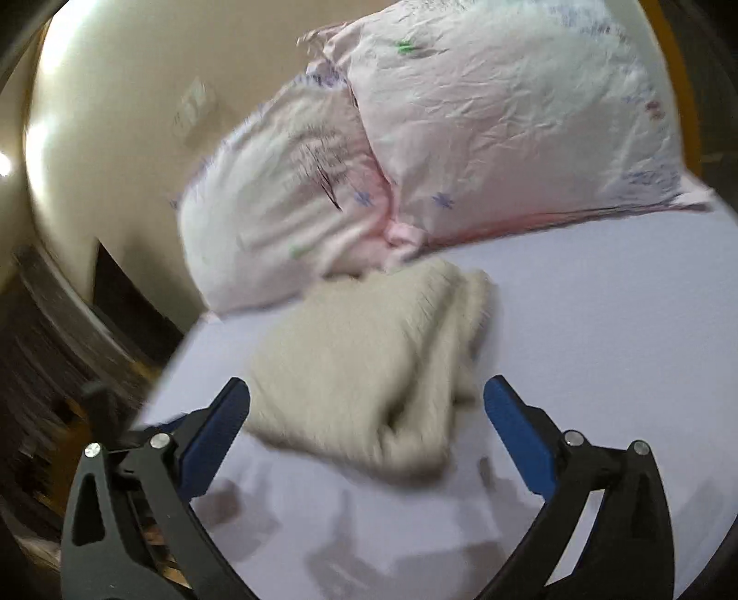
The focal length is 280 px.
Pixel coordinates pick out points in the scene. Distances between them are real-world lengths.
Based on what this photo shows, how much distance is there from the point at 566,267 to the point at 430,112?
220 millimetres

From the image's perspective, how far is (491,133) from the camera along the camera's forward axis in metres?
0.24

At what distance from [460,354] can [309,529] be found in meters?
0.20

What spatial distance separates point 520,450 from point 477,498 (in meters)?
0.11

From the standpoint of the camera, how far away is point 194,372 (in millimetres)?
530

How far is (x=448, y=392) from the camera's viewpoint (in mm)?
170

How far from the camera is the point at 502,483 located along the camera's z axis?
0.483 ft

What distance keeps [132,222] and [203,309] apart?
0.48m

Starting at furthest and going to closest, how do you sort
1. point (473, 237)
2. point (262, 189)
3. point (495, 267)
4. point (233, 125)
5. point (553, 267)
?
point (233, 125)
point (262, 189)
point (473, 237)
point (495, 267)
point (553, 267)

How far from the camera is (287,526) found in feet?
0.63

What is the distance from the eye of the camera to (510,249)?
30.0 cm

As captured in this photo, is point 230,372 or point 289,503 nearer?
point 289,503

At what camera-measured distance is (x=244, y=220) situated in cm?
43.5

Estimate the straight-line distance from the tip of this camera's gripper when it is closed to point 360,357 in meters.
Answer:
0.08

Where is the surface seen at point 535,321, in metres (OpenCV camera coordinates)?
(0.152, 0.017, 0.222)

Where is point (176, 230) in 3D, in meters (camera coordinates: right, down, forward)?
(-0.614, -0.231, 0.742)

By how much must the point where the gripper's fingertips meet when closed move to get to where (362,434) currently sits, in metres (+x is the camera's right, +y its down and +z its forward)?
(-0.004, 0.043, 0.030)

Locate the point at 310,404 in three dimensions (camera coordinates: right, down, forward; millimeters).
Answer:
(-43, 78, 205)

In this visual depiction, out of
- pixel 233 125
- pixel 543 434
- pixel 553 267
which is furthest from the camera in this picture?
pixel 233 125

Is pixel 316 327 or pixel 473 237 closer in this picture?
pixel 316 327

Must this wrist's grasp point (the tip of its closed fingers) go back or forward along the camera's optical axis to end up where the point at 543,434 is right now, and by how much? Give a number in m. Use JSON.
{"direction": "back", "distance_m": 0.062}

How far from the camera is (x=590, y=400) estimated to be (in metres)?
0.15

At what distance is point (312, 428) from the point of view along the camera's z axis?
0.612 feet

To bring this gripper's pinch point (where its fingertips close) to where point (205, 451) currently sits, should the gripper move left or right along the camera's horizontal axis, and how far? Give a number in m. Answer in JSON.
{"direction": "left", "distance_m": 0.052}

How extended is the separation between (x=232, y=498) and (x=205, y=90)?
2.386 feet

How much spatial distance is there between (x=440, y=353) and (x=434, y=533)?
0.14 metres

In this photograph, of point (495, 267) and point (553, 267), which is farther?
point (495, 267)
